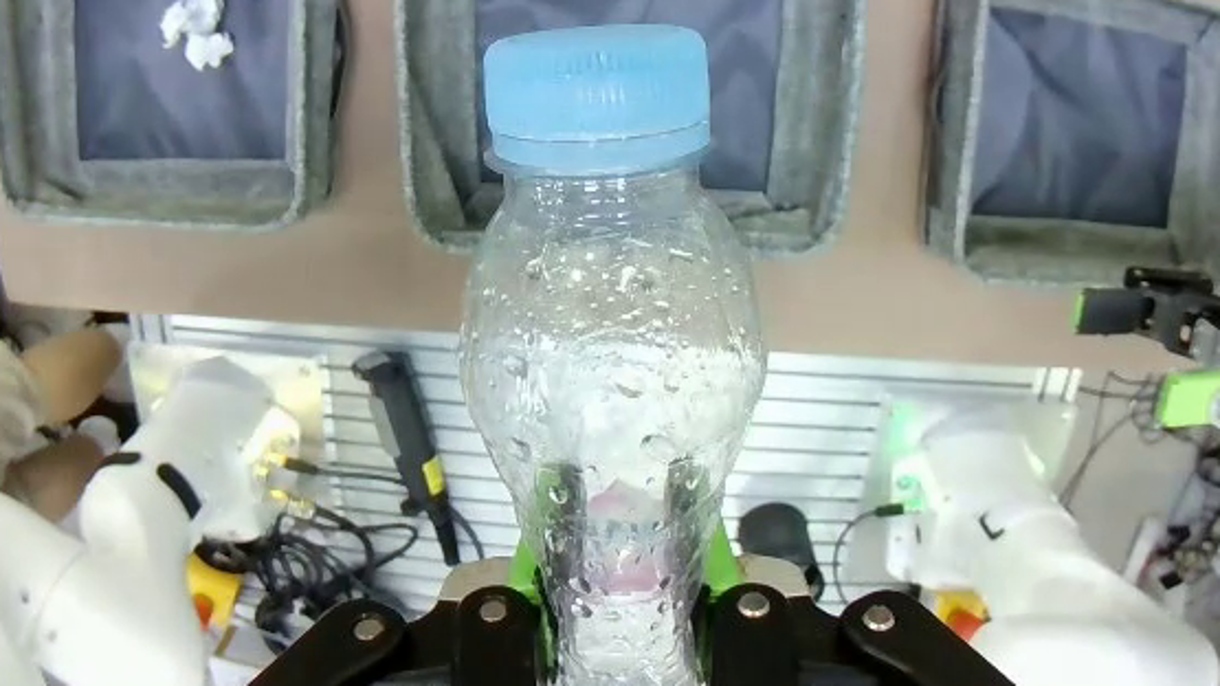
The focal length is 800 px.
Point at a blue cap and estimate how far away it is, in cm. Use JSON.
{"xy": [596, 100], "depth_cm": 9.4}
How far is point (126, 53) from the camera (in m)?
0.549
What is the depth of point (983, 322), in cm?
59.4
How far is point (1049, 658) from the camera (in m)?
0.456
